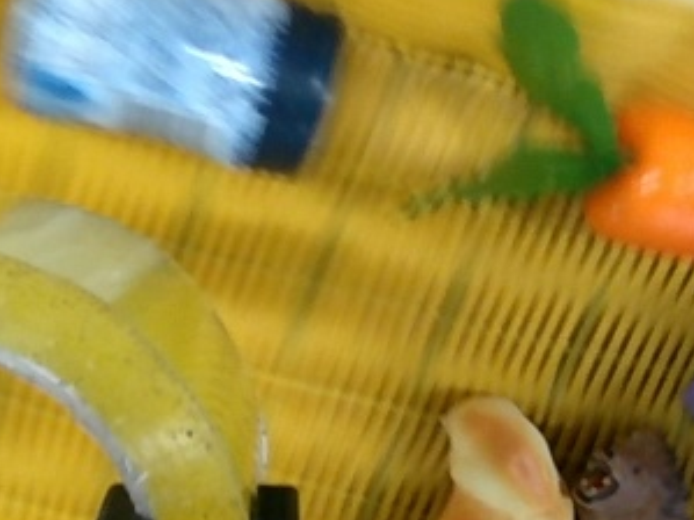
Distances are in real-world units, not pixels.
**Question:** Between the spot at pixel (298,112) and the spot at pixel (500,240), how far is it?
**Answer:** About 9.3 cm apart.

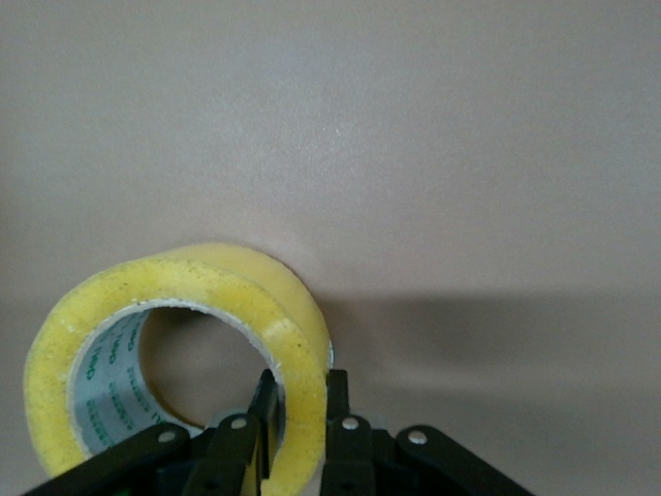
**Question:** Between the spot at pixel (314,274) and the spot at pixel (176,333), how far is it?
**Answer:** About 7.8 cm apart.

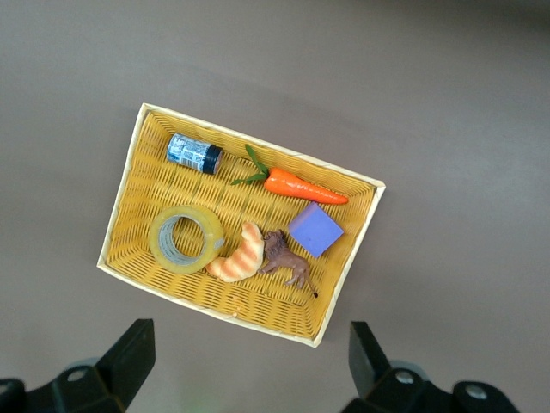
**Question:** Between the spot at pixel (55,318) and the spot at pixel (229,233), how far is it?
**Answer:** About 37.2 cm apart.

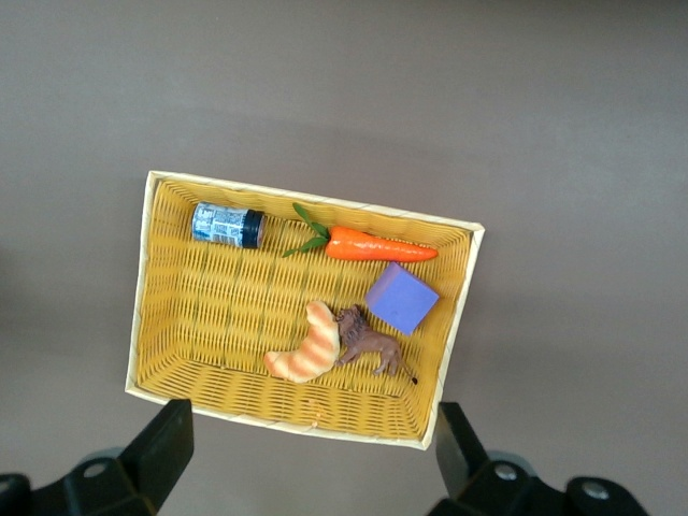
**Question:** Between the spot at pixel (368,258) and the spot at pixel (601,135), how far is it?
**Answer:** About 33.8 cm apart.

